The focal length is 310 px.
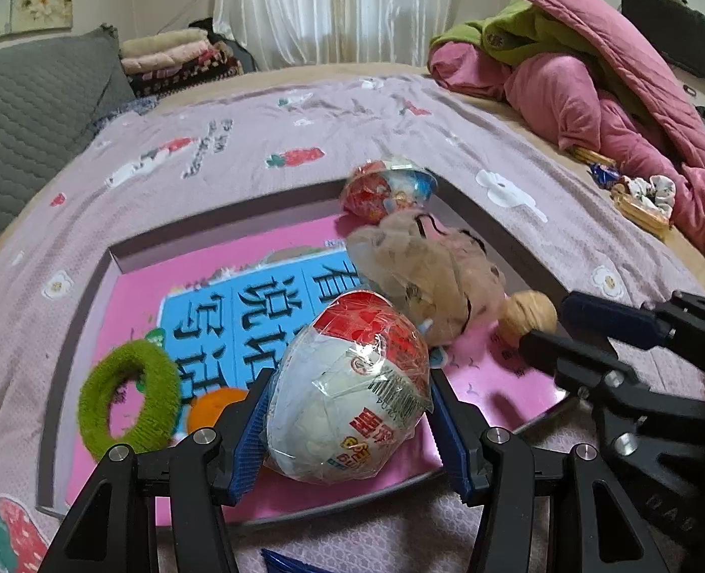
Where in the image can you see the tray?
(83, 332)

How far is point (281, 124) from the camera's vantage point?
468mm

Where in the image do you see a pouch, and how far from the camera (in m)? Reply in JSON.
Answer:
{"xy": [425, 272], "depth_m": 0.125}

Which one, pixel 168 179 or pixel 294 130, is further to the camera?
pixel 294 130

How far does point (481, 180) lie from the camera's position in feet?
1.02

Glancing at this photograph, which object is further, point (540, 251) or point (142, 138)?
point (142, 138)

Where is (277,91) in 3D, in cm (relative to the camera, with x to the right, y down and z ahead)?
(-18.8, -48.6, 64.8)

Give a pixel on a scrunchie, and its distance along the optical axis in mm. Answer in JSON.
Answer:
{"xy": [129, 403], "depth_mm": 139}

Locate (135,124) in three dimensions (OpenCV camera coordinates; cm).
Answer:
(-59.3, -44.7, 61.0)

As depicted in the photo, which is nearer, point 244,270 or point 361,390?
point 361,390

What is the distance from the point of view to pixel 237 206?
242 millimetres

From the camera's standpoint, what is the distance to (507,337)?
0.14 metres

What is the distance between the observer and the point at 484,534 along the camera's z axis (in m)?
0.04

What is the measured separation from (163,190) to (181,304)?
0.23 meters

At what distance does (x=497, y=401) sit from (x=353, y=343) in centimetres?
9.2

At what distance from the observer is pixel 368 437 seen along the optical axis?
7.9cm

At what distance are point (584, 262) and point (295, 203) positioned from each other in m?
0.26

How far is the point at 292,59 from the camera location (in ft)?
6.57

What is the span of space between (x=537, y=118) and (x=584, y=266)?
462 mm

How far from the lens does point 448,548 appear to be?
9.0cm
